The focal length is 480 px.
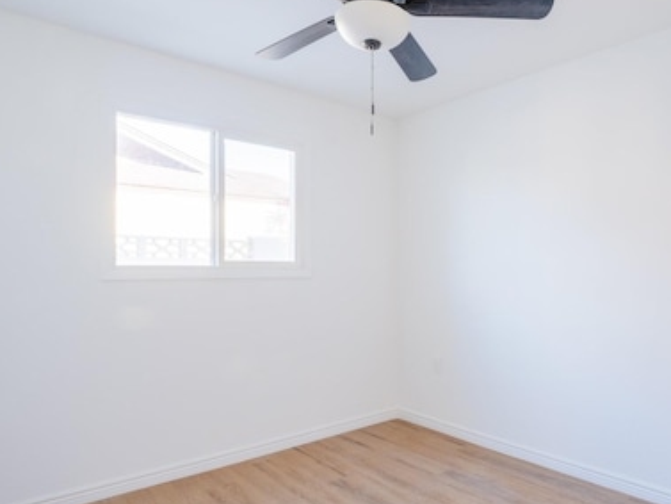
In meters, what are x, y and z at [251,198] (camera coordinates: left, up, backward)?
(0.55, 0.37, -3.55)

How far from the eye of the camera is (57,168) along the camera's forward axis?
2867mm

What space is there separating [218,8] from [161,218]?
1285mm

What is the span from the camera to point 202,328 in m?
3.25

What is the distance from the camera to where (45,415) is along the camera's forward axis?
2.78 metres

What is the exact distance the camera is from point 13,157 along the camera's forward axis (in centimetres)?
277

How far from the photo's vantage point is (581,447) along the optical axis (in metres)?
2.71

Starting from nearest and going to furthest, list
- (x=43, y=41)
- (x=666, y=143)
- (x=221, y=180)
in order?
(x=666, y=143)
(x=43, y=41)
(x=221, y=180)

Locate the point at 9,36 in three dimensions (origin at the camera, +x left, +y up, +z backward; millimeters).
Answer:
(1611, 1085, -2788)

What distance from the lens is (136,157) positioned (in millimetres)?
3140

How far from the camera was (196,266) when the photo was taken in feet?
10.7

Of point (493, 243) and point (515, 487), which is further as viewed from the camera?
point (493, 243)

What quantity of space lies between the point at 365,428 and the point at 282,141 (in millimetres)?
2316

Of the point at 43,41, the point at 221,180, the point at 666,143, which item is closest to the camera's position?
the point at 666,143

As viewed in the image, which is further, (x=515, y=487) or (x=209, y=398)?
(x=209, y=398)

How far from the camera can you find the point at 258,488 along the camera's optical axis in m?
2.87

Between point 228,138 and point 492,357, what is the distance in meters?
2.37

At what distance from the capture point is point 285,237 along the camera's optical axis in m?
3.70

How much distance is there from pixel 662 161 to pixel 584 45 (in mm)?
812

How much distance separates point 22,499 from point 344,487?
1632 mm

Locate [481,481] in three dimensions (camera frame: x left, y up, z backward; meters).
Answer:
(-0.89, -1.39, -2.76)

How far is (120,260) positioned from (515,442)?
2756mm

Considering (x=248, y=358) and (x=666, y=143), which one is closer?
(x=666, y=143)
